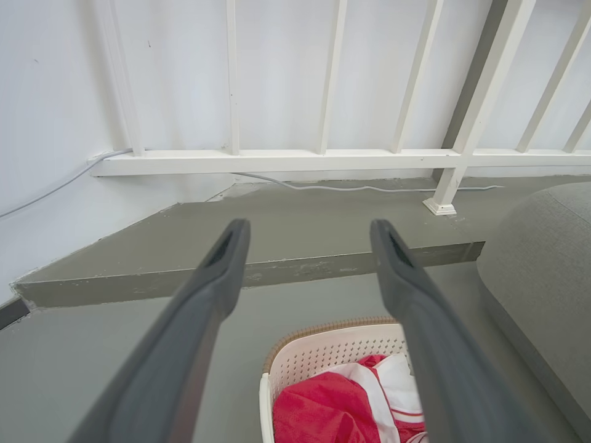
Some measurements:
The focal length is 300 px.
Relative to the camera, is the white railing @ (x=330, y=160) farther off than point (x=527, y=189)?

no

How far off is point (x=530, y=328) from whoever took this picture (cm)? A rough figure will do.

Looks like 50 cm.

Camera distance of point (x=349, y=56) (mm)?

That's 802 mm.

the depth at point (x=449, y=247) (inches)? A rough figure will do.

I'd estimate 30 in.

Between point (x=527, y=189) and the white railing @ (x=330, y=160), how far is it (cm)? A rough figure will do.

Close to 85 cm.

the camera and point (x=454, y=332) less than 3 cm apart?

no

